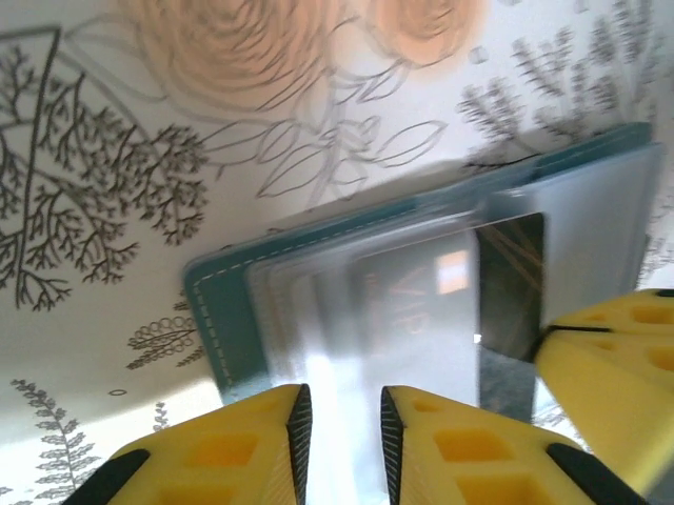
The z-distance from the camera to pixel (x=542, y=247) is 11.4 centimetres.
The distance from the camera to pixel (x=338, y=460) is 12.1 centimetres.
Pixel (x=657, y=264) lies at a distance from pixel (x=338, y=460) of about 18.2 centimetres.
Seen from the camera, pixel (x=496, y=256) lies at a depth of 11.1 centimetres.
